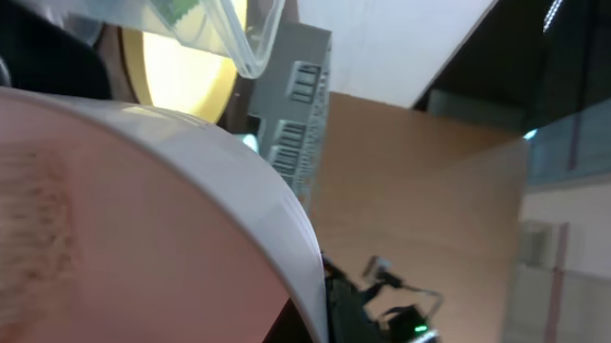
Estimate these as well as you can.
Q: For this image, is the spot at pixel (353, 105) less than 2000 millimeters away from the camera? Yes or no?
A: yes
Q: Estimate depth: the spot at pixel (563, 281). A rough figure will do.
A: Depth: 2204 millimeters.
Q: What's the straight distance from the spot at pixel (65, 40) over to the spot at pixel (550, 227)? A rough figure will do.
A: roughly 2822 millimeters
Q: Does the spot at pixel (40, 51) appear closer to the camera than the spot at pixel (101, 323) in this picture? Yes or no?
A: no
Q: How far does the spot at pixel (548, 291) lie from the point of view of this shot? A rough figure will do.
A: Maybe 2272 millimeters.
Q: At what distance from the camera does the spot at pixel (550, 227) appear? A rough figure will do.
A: Somewhere near 2315 millimeters.
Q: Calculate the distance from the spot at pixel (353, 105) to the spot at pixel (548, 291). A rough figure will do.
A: Approximately 2079 millimeters.
